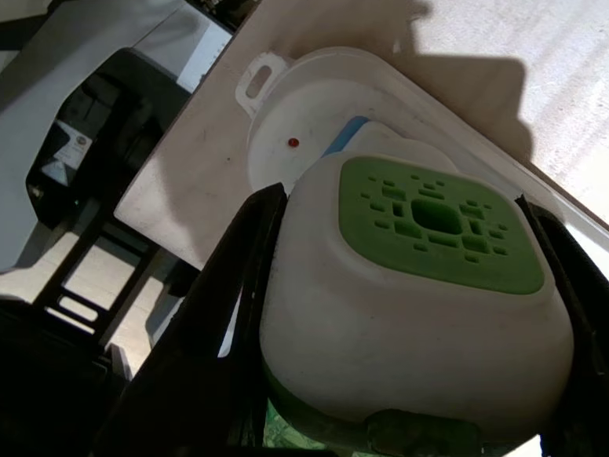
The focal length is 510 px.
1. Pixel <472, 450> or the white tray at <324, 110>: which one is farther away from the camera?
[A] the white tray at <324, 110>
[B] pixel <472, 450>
[A] the white tray at <324, 110>
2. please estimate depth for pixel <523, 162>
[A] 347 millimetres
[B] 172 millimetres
[B] 172 millimetres
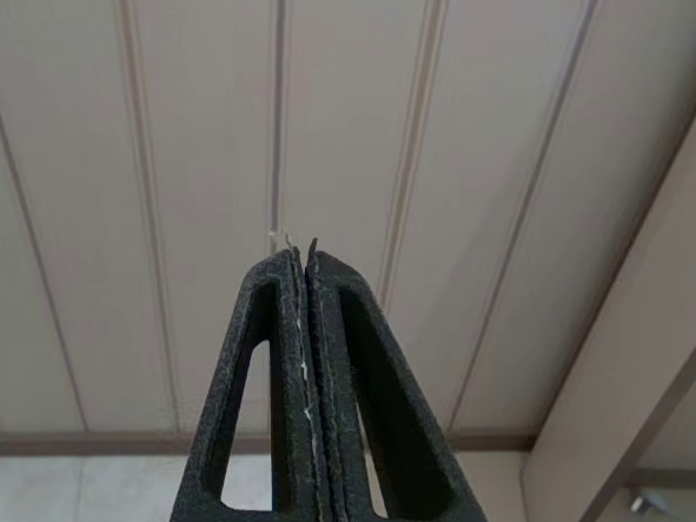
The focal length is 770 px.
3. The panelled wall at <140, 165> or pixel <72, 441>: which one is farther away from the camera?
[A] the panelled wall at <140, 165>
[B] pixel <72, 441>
[B] pixel <72, 441>
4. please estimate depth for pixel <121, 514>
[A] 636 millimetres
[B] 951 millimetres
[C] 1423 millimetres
[B] 951 millimetres
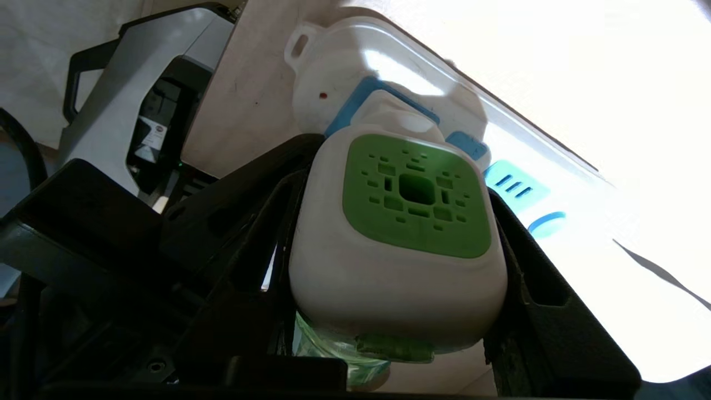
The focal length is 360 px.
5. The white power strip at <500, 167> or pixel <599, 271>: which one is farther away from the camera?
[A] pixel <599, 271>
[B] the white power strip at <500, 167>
[A] pixel <599, 271>
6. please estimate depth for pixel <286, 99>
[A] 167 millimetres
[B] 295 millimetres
[A] 167 millimetres
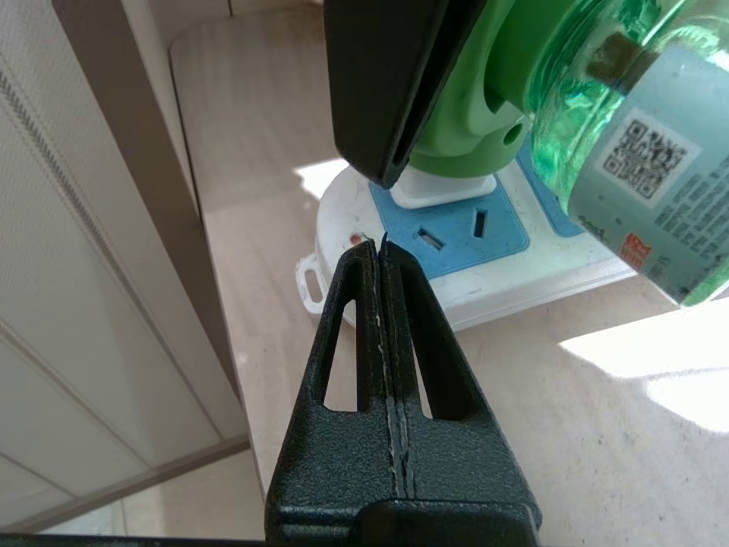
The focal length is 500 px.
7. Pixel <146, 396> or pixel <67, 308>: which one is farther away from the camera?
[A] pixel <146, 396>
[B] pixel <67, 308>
[A] pixel <146, 396>
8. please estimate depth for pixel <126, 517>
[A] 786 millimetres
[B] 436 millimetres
[A] 786 millimetres
